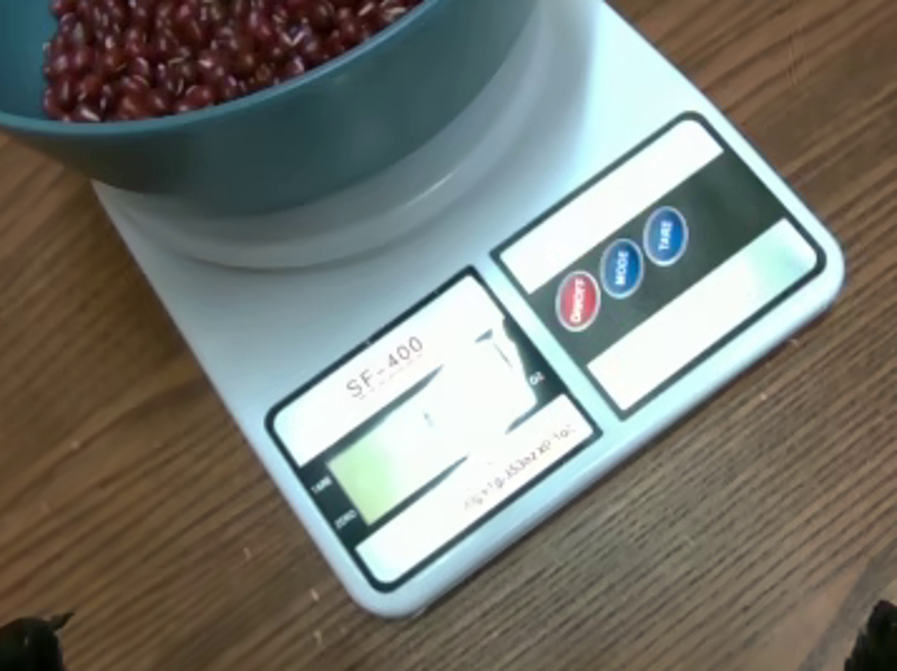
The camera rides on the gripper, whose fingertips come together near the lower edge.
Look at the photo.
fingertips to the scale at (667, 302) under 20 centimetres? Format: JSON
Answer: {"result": true}
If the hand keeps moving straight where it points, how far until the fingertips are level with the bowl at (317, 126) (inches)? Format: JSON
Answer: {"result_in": 3.7}
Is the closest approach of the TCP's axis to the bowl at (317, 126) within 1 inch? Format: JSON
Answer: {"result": false}
